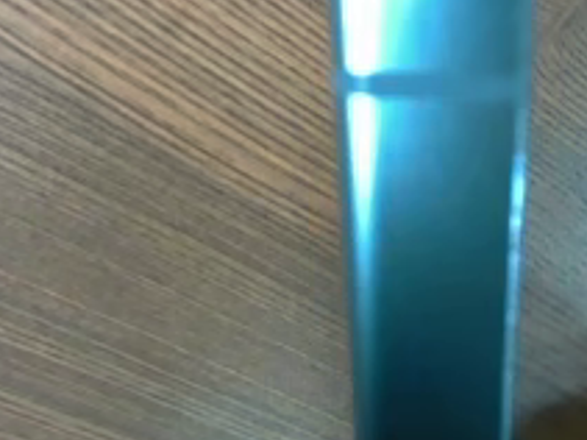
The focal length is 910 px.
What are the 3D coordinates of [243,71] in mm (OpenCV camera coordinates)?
(-12, -37, 226)

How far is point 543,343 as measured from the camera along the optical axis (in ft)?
0.911

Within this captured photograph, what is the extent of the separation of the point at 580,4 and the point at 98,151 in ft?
0.419

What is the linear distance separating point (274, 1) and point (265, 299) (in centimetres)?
8.5

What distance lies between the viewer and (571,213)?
0.256m

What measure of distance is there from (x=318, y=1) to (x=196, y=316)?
95 millimetres

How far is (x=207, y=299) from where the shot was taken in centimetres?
25.7

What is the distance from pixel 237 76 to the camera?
227mm

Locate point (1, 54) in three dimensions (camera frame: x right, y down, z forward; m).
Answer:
(-0.066, -0.038, 0.219)

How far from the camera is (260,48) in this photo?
0.223 meters

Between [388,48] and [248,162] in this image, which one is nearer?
[388,48]

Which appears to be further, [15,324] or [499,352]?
[15,324]

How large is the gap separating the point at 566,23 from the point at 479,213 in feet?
0.638

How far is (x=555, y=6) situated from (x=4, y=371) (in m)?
0.177

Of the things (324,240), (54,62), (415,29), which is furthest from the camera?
(324,240)

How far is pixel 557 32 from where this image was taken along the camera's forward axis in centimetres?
22.8

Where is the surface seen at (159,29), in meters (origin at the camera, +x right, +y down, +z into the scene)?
(-0.031, -0.045, 0.219)

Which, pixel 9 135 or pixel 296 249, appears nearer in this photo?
pixel 9 135

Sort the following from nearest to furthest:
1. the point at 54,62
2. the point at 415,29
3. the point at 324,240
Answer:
the point at 415,29
the point at 54,62
the point at 324,240

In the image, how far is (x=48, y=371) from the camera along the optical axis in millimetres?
263

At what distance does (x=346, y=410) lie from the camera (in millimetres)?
281

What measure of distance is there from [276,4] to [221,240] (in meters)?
0.066

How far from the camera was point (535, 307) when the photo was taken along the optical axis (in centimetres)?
27.1
